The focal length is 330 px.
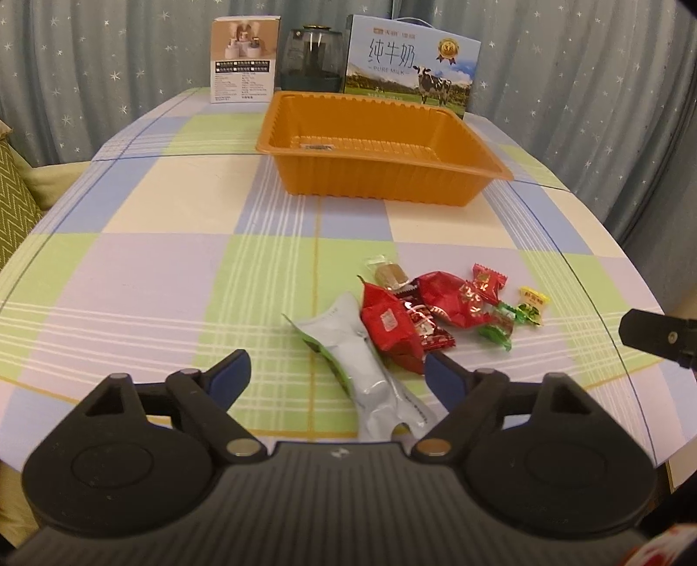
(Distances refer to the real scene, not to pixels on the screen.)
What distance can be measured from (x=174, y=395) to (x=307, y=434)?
0.110 m

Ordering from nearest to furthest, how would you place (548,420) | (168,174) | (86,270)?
(548,420)
(86,270)
(168,174)

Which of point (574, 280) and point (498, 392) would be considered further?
point (574, 280)

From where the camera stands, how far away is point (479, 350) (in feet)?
0.728

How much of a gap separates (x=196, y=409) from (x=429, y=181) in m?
0.315

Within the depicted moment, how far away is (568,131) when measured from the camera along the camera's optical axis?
87.8 centimetres

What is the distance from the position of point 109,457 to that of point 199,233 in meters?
0.261

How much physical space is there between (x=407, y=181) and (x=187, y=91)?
25.89 inches

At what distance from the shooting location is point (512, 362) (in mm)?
217

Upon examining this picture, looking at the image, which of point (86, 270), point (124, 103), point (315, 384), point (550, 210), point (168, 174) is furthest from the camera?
point (124, 103)

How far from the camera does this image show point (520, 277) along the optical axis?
0.947ft

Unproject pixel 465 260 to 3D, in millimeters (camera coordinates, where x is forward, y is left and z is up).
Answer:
(298, -123, 15)

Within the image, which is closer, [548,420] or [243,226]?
[548,420]

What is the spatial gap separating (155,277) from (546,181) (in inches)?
23.81

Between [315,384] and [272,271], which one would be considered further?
[272,271]

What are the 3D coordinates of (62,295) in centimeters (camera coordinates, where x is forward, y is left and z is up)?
(20.6, 24.0, -1.7)

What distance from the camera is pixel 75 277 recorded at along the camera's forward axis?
0.725ft

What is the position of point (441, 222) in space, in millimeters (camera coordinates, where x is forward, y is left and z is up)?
(338, -111, 58)

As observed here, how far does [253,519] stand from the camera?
0.040 meters

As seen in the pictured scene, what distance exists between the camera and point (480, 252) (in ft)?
1.011

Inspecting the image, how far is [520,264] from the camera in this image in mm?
304

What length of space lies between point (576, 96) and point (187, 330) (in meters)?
1.278

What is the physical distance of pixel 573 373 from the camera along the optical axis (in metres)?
0.210
